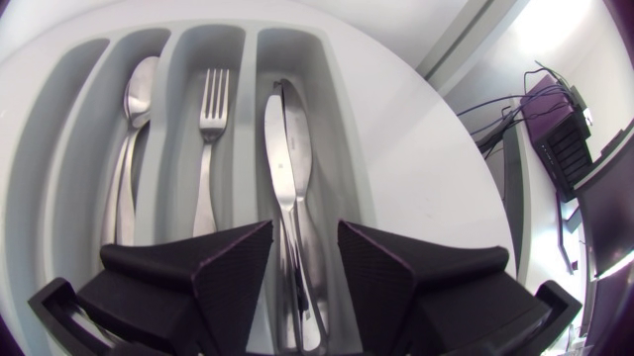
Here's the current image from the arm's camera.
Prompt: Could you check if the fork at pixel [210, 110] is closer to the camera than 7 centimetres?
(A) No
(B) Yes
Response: A

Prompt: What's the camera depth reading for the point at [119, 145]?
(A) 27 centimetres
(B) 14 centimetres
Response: B

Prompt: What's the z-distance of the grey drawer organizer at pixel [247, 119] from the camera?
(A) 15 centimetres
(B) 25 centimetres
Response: A

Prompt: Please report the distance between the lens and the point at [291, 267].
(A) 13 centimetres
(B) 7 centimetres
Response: A

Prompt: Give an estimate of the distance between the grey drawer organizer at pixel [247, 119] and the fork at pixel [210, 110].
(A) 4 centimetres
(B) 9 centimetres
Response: A

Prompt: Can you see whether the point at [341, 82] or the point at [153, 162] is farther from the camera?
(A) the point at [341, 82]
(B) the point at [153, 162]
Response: A

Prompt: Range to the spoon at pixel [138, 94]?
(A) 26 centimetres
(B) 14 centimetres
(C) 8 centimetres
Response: B

